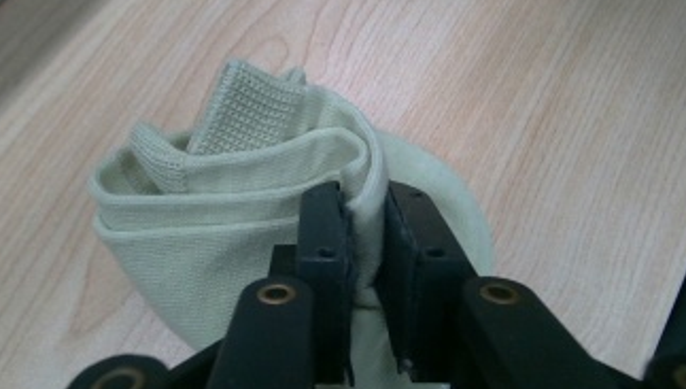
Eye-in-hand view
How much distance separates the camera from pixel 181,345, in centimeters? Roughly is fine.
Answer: About 11 centimeters
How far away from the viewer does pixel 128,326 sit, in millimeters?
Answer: About 115 millimeters
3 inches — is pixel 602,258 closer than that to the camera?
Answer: No
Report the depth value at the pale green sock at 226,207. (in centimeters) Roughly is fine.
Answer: About 9 centimeters
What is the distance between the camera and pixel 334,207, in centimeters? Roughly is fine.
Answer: About 8 centimeters
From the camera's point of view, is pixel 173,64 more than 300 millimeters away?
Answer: No
